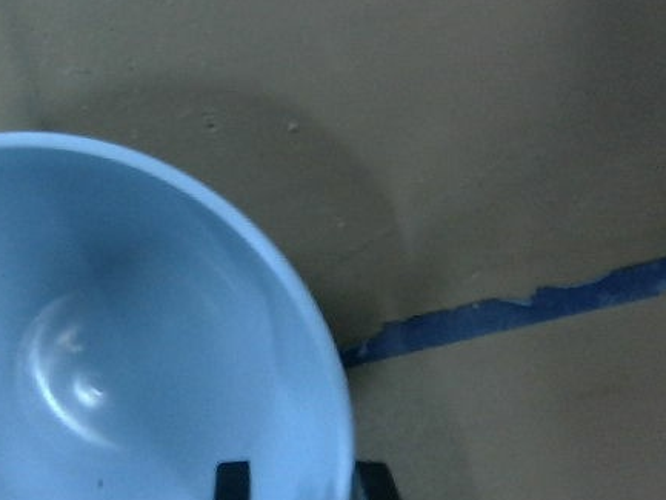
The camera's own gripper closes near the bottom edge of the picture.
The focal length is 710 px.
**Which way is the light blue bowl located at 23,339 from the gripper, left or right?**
The answer is left.

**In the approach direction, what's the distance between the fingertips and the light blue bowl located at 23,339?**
That'd be 3.9 centimetres.

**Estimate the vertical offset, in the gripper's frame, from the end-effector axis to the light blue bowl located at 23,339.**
It's 2.7 centimetres up in the gripper's frame.

